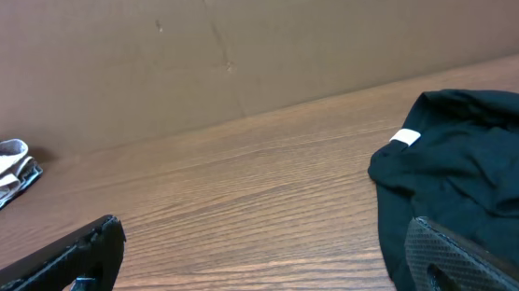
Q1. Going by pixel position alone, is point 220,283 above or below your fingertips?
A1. below

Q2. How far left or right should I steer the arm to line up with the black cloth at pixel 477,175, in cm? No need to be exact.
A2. 20 centimeters to the right

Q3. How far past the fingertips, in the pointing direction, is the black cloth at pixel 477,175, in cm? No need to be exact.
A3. 17 centimeters

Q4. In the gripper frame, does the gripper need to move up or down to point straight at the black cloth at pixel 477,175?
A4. down

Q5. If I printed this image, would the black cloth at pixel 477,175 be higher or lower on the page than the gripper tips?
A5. higher

